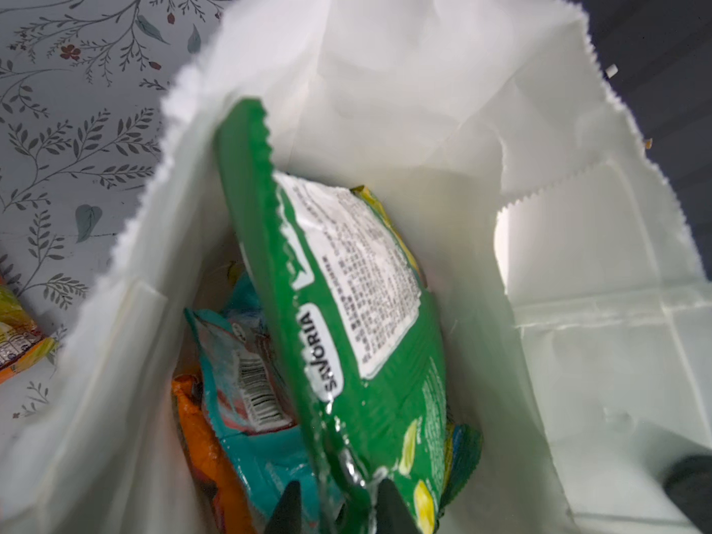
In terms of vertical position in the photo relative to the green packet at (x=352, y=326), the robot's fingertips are further down.
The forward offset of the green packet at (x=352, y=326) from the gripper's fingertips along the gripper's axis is 0.8 in.
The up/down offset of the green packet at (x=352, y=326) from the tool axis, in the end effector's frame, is 1.6 in up.
